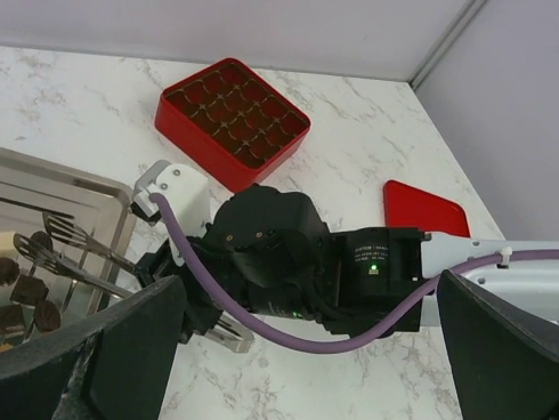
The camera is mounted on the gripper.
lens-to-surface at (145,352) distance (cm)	12
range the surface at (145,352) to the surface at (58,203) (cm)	51
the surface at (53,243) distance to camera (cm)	54
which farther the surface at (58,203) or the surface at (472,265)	surface at (58,203)
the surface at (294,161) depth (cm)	77
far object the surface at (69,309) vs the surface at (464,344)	surface at (69,309)
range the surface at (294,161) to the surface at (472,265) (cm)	48
